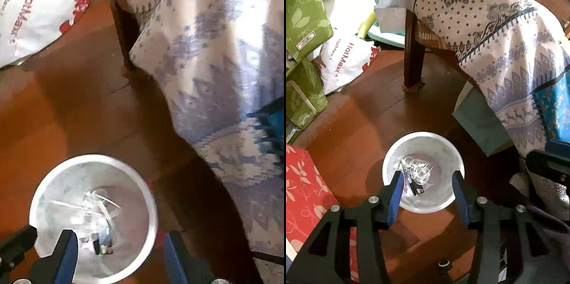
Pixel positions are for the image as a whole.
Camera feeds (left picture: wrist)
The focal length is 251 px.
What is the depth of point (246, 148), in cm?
15.7
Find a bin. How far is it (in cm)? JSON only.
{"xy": [61, 192], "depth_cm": 40.6}
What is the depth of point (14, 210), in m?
0.571
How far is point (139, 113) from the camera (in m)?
0.568
